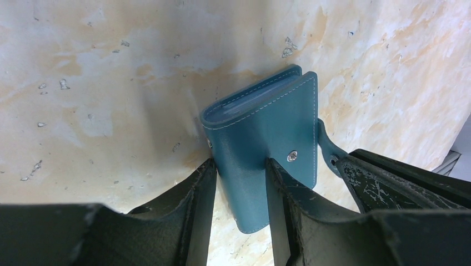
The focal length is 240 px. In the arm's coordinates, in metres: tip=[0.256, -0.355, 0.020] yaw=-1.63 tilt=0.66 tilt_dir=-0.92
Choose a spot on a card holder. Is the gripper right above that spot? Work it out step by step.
Card holder: at (259, 123)
Going straight down, the gripper lands at: (239, 164)
Gap right in the image ≈ 0.007 m
Gap up in the image ≈ 0.030 m
Image right, in the arm's axes = (cos(yaw), sin(yaw)) = (cos(-1.63), sin(-1.63)) = (-0.059, -0.998)
Image up, in the arm's axes = (-sin(yaw), cos(yaw)) = (0.998, -0.059)
Move = gap right × image right + gap up × image up = 0.007 × (-0.059, -0.998) + 0.030 × (0.998, -0.059) = (0.030, -0.009) m
Goal = tip + move = (0.256, -0.355) + (0.030, -0.009) = (0.286, -0.364) m
Length of the move = √(0.030² + (-0.009)²) = 0.031 m
Lined up (within 0.02 m)? 0.031 ≥ 0.02, so no
